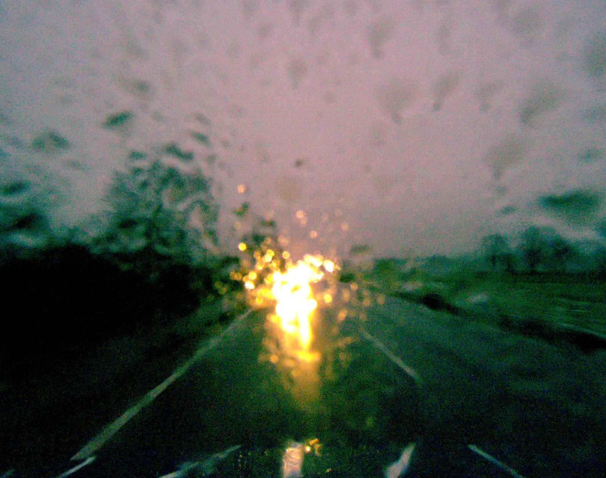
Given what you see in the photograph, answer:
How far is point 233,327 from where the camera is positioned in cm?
978

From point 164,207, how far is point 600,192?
23.7 m

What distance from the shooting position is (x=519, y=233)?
2.22 m

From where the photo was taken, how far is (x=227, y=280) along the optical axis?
2977cm

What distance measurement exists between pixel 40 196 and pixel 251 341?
6900 mm

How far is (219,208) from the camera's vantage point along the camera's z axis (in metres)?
25.2

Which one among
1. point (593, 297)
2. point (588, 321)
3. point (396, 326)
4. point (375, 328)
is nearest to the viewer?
point (375, 328)

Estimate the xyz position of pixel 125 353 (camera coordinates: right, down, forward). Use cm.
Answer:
(-421, 268, 773)

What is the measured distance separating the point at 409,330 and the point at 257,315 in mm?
5709

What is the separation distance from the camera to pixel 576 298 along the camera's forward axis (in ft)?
87.4

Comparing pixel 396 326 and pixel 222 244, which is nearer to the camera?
pixel 396 326

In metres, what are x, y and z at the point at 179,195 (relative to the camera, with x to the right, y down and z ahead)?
(-8.62, -2.94, 23.85)

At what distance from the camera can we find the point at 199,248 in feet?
79.8

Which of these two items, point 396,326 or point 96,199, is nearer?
point 396,326

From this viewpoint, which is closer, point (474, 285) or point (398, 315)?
point (398, 315)

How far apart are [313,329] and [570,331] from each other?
10976mm

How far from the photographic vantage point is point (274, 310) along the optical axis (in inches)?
527

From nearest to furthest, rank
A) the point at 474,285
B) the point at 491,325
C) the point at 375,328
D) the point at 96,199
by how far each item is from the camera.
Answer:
the point at 375,328
the point at 491,325
the point at 96,199
the point at 474,285

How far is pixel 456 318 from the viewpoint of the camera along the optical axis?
1165 centimetres

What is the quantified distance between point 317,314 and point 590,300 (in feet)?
79.6

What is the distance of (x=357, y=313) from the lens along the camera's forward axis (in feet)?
40.0

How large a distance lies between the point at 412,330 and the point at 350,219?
741 centimetres

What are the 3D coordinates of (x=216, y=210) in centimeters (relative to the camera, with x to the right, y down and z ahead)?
(-625, -195, 2434)
